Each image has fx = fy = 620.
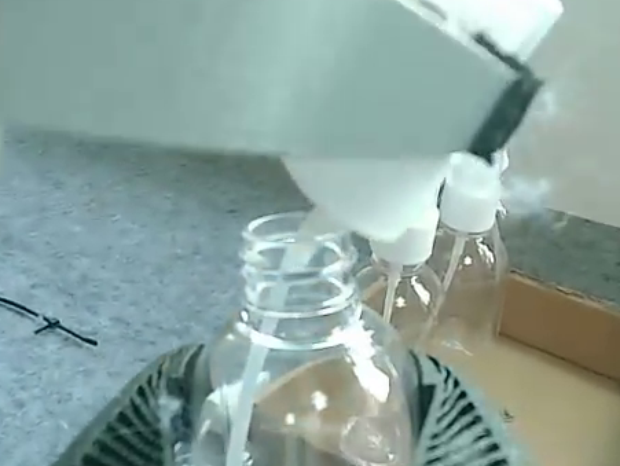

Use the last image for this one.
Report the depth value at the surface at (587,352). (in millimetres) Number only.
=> 313
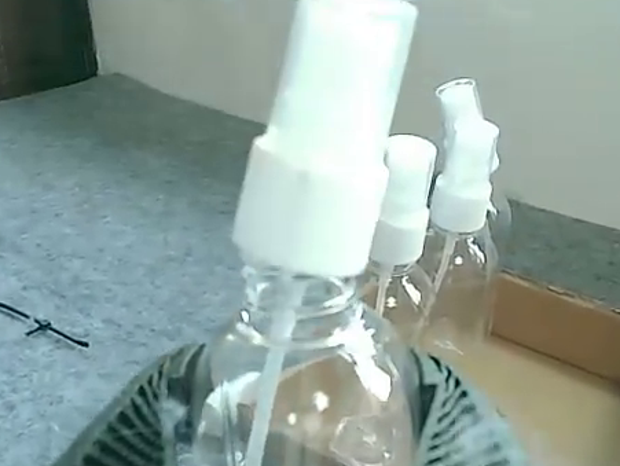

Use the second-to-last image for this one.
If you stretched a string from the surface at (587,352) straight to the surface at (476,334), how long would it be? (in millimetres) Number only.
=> 56
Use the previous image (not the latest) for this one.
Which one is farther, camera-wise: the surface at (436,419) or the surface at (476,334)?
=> surface at (476,334)
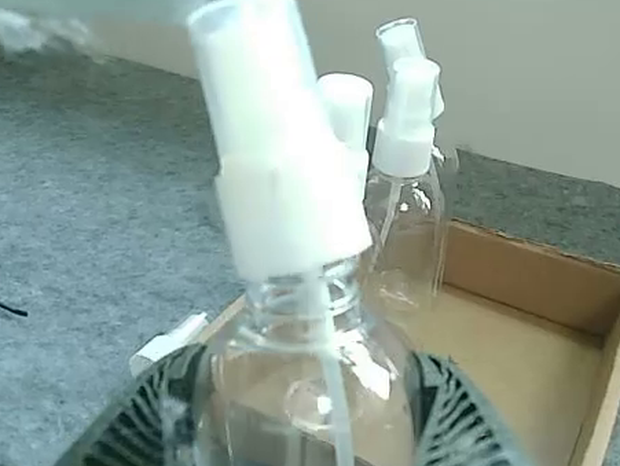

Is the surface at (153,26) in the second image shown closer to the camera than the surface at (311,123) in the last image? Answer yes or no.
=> no
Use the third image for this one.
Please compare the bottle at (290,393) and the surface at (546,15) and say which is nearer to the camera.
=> bottle at (290,393)
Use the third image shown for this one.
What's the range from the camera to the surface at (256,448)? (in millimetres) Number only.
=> 101
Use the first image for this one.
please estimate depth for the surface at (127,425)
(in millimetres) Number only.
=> 99
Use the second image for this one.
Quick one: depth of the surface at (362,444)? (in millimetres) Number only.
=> 103
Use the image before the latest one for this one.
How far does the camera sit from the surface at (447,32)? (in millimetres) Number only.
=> 466
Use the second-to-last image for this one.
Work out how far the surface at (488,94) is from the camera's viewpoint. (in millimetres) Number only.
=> 464
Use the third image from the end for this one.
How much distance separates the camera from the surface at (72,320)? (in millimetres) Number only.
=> 353
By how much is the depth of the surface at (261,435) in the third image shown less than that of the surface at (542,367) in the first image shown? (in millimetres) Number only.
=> 218
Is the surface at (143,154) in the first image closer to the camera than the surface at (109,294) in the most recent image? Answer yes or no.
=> no
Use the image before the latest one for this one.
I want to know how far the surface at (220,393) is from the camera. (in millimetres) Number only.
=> 105
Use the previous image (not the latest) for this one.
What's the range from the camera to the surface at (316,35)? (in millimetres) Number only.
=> 87
